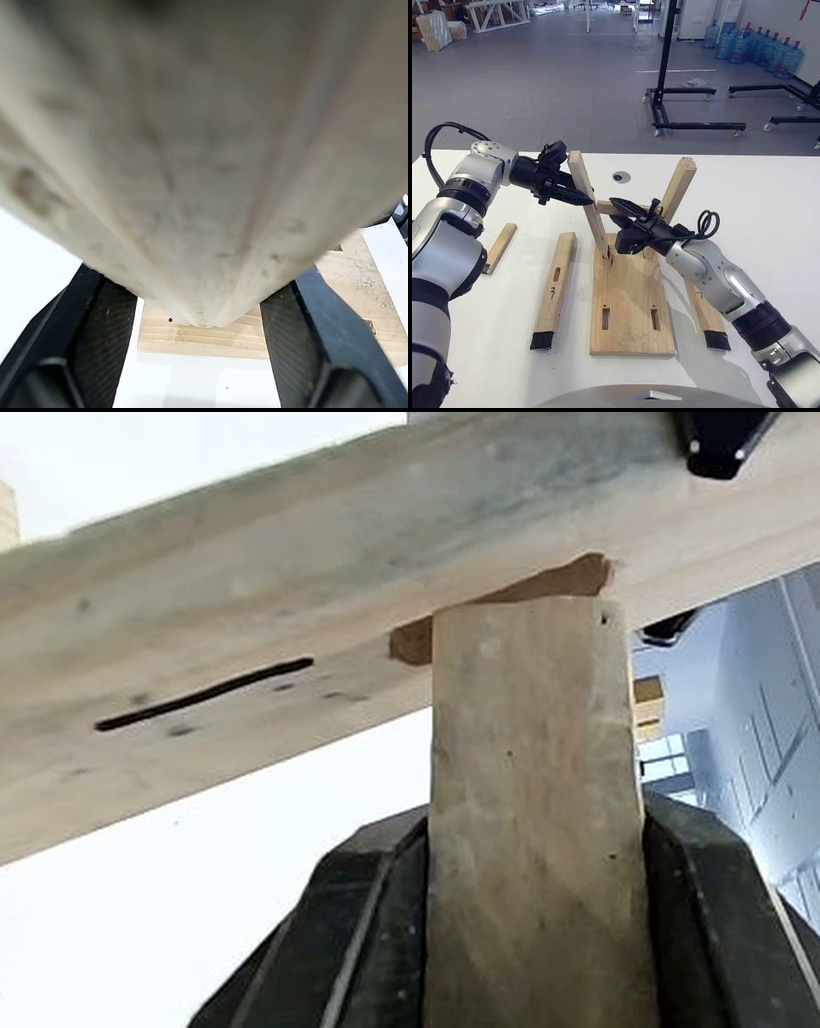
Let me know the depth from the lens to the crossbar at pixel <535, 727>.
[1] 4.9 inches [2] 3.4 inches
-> 2
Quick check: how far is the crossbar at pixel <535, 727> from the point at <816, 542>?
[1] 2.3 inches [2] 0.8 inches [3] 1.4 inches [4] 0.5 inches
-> 1
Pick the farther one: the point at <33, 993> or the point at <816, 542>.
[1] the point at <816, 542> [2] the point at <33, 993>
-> 2
